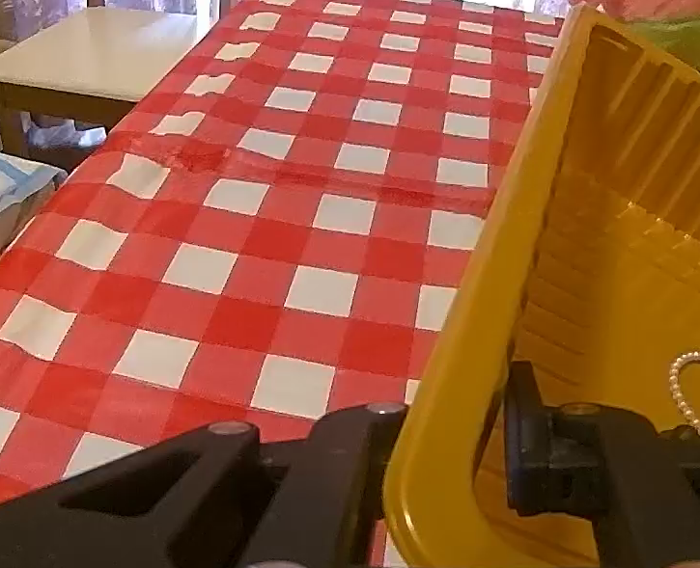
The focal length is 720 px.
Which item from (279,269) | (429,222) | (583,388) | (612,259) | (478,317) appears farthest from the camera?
(429,222)

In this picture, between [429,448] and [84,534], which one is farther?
[429,448]

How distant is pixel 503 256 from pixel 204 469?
88 mm

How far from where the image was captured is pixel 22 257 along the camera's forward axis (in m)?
0.304

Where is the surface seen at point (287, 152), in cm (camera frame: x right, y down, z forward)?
(-3.5, -6.9, 38.2)

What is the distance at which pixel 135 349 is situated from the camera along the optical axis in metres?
0.272

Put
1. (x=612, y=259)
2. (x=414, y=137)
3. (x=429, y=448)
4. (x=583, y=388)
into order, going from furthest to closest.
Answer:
(x=414, y=137) > (x=612, y=259) > (x=583, y=388) > (x=429, y=448)

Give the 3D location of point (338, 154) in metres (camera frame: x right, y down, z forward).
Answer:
(-0.007, -0.069, 0.386)

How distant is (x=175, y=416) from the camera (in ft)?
0.819

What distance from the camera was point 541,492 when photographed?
0.322 ft

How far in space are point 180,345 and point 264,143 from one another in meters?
0.153

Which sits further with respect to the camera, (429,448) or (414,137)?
(414,137)

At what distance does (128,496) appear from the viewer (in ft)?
0.266

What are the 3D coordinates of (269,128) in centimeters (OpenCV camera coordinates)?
(-4.7, -8.7, 40.2)

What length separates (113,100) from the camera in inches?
46.07

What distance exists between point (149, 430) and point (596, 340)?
0.524 feet

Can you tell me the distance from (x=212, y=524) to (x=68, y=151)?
164.4 cm

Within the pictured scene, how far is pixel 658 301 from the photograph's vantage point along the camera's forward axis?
0.270 m

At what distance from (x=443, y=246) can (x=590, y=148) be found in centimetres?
8.1

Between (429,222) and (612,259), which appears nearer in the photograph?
(612,259)

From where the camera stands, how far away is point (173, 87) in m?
0.431

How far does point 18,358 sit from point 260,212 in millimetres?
135

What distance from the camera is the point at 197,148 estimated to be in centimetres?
38.1
